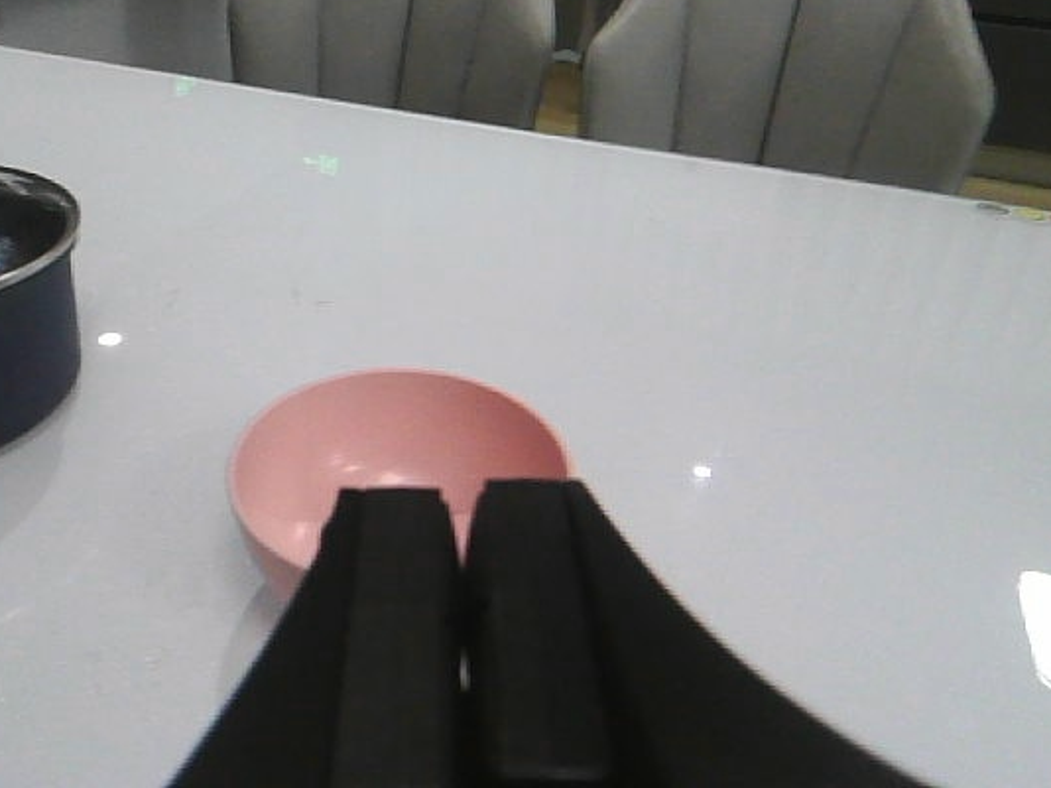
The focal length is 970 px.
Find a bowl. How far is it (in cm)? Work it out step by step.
Location: (369, 428)
Edges: (235, 508), (544, 422)
Size in pixels = √((544 − 235)² + (508 − 422)²) = 321 px
True size ≈ 13.6 cm
Distance = focal length × true size ÷ size in pixels = 970 × 13.6 ÷ 321 = 41.1 cm
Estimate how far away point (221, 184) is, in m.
0.78
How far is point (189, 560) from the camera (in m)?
0.41
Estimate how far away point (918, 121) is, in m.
1.15
